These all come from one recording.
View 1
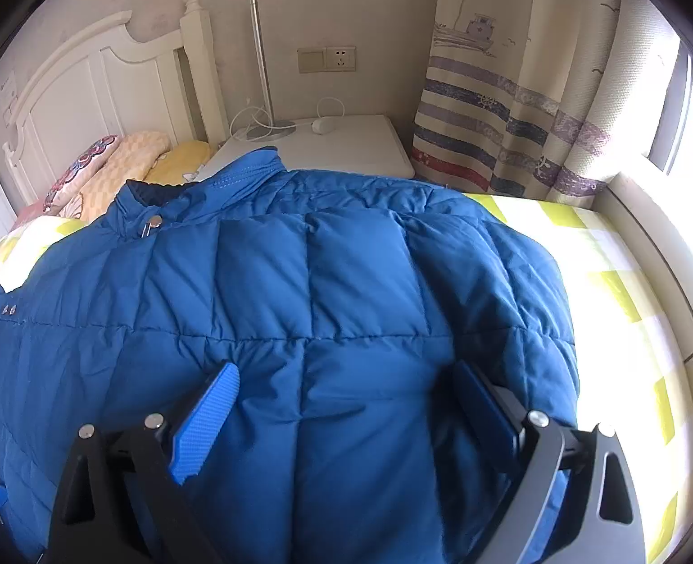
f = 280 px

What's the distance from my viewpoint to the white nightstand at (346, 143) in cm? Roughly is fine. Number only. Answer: 65
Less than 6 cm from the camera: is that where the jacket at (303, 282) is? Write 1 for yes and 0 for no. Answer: 0
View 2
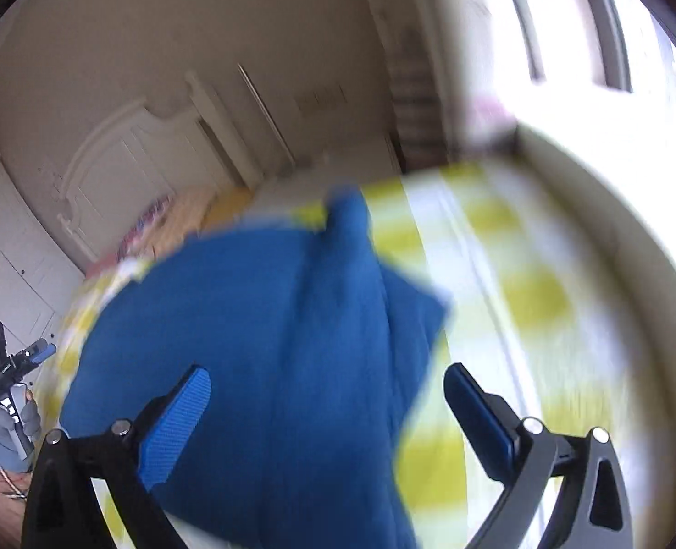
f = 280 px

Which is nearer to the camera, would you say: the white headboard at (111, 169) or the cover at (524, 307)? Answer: cover
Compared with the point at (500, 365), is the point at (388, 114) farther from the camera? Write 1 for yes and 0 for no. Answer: 1
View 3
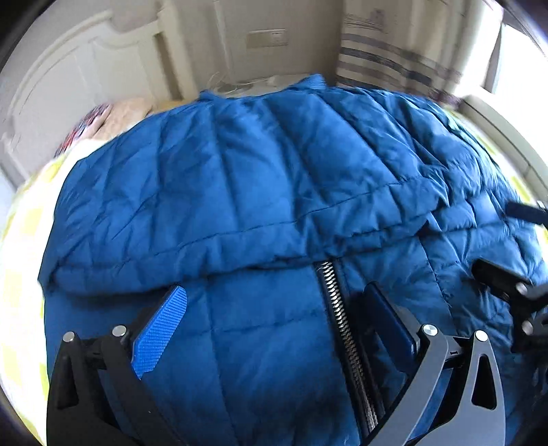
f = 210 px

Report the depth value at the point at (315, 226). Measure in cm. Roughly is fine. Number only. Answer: 12
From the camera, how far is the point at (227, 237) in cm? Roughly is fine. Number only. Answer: 12
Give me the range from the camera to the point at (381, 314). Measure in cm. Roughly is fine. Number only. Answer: 9
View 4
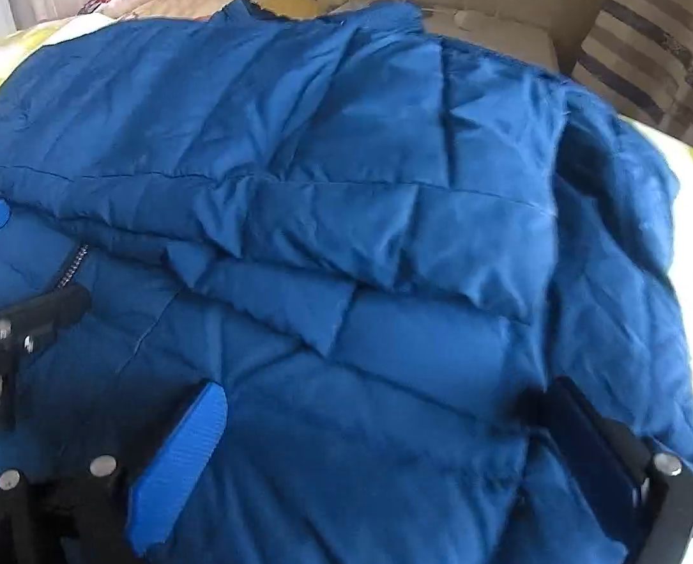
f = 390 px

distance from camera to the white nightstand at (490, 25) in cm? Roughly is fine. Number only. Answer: 71
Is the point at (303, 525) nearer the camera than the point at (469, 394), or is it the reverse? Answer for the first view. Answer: point at (303, 525)
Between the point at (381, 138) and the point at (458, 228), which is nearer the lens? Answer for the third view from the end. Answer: point at (458, 228)
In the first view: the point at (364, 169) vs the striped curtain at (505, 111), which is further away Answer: point at (364, 169)
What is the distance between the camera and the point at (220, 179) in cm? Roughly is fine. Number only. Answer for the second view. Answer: 111
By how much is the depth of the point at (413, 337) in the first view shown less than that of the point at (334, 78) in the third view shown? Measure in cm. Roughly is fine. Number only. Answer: 52
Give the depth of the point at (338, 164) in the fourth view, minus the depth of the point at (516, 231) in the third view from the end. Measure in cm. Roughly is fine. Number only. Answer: -11
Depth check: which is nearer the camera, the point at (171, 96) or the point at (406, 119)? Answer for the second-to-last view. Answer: point at (406, 119)
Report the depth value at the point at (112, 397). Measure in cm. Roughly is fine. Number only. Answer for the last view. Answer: 11
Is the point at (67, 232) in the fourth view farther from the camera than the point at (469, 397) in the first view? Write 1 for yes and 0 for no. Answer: 1
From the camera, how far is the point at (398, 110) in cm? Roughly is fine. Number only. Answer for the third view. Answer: 15
